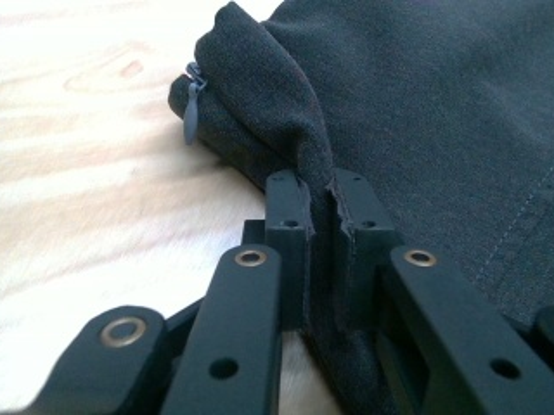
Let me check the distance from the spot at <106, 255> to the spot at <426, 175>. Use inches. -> 4.0 inches
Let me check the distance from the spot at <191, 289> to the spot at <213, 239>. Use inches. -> 0.6 inches
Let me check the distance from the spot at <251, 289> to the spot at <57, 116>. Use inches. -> 4.0 inches
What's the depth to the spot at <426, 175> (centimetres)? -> 12.1 centimetres
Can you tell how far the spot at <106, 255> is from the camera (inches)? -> 4.2 inches
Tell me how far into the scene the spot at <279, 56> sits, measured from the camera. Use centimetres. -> 9.8 centimetres
